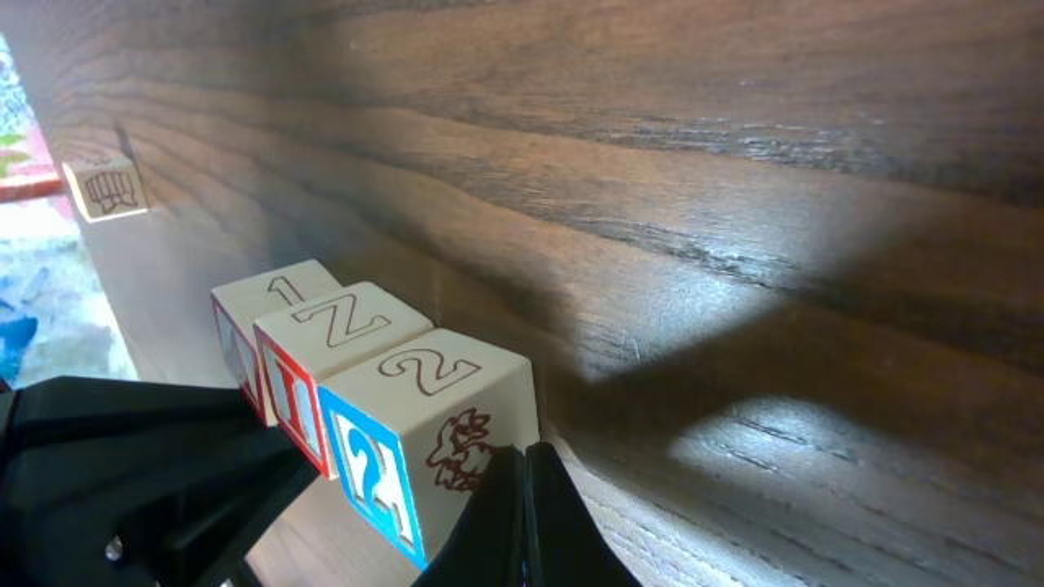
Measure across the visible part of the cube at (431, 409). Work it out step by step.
True span ≈ 4.2 cm
Endpoints: (351, 501), (489, 344)
Span in pixels = √((489 - 351)² + (501 - 344)²) = 209 px
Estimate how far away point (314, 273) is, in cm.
15.2
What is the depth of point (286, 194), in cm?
15.9
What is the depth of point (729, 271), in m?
0.07
